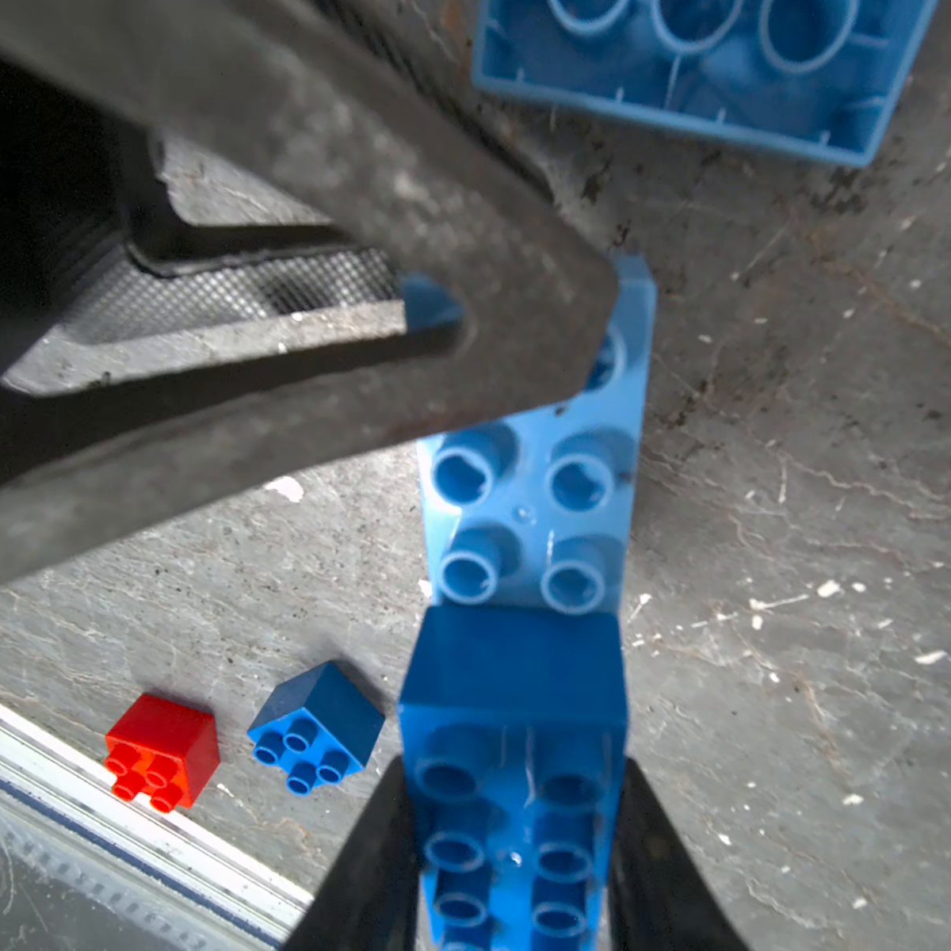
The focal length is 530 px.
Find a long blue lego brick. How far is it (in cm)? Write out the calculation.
Location: (784, 77)
Endpoints: (475, 83), (905, 83)
Span in pixels = 905 - 475 = 430 px
True span ≈ 6.4 cm
Depth = focal length * true span / span in pixels = 530 * 6.4 / 430 = 7.9 cm
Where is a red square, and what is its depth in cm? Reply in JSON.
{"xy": [162, 741], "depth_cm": 20.4}
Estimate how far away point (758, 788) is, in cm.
18.6
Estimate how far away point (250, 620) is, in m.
0.186
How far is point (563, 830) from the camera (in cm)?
8.0
